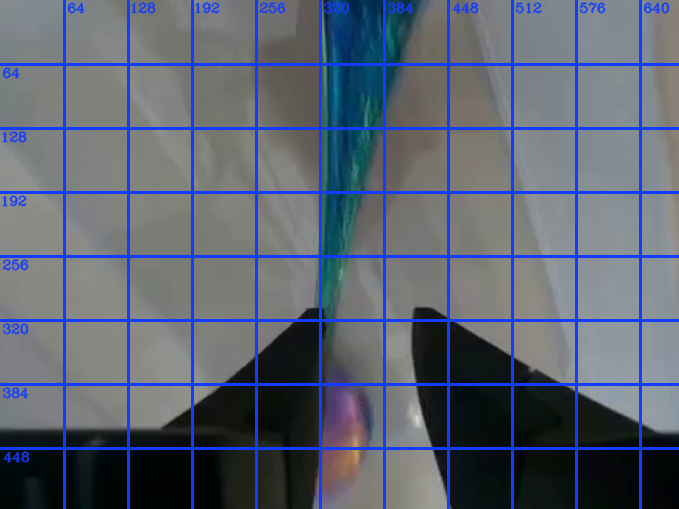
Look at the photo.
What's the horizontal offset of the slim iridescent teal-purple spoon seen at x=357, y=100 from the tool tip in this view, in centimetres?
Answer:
left: 0.4 cm
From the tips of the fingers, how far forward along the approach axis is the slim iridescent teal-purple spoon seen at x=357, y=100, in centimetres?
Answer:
1.7 cm
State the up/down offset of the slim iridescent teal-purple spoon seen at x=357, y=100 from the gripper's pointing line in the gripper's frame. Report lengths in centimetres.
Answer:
up: 4.7 cm
